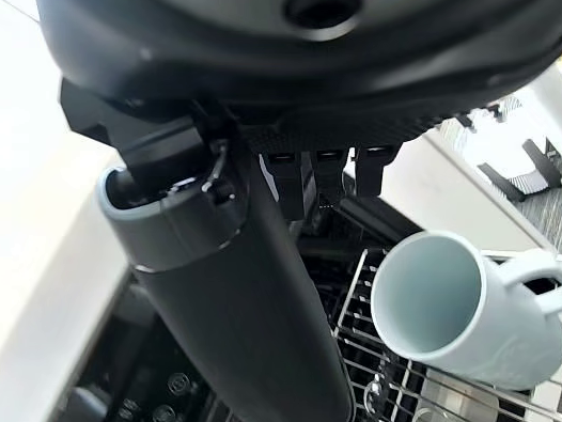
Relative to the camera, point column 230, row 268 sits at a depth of 63 millimetres.
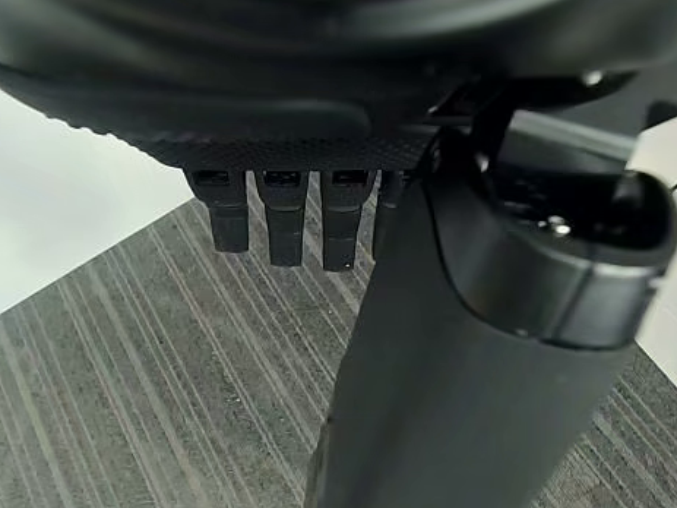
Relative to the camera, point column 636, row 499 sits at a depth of 526 millimetres.
